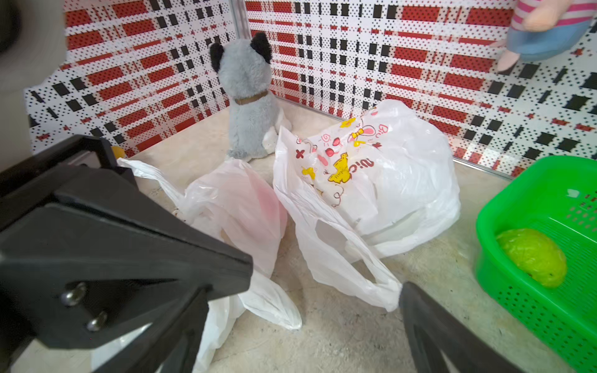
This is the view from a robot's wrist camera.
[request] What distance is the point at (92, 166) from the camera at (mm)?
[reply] 112 mm
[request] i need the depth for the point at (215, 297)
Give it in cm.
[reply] 10.7 cm
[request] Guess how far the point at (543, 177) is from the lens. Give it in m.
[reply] 0.309 m
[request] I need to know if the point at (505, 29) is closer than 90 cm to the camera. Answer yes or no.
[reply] yes
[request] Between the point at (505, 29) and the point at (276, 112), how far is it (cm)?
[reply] 43.5 cm
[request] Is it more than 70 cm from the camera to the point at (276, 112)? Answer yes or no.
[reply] no
